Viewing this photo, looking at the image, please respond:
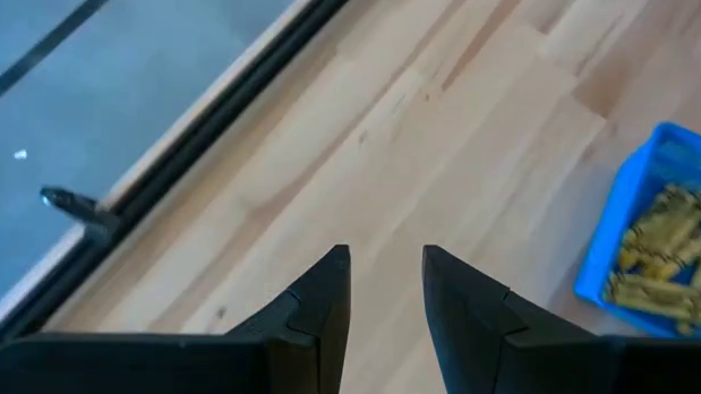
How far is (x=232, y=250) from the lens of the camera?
323 mm

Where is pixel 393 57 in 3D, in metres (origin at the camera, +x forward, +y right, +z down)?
(0.364, 0.043, -0.139)

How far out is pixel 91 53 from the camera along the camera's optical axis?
1.42m

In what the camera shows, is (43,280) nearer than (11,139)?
Yes

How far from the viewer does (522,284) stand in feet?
0.99

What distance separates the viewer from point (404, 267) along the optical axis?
0.31 metres

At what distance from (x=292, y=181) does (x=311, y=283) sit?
26.5 cm

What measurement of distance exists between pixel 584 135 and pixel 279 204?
0.29m

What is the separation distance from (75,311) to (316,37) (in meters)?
0.34

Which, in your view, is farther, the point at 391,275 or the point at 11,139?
the point at 11,139

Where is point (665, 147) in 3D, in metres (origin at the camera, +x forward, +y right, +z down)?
(0.285, 0.251, -0.039)

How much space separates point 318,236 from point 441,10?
26.1cm

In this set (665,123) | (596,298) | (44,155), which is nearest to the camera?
(596,298)

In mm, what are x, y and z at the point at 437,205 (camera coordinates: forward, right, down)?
(324, 77, 8)

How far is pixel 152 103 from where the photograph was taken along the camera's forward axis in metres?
1.34

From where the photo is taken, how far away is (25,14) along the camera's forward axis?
147.9 cm

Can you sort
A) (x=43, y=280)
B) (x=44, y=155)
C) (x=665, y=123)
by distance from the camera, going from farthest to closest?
(x=44, y=155) → (x=43, y=280) → (x=665, y=123)

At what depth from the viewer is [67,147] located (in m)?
1.31

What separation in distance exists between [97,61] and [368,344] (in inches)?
63.27

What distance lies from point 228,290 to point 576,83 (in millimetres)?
376

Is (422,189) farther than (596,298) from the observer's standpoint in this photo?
Yes

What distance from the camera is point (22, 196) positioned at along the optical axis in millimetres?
1275

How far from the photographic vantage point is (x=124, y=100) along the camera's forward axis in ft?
4.43
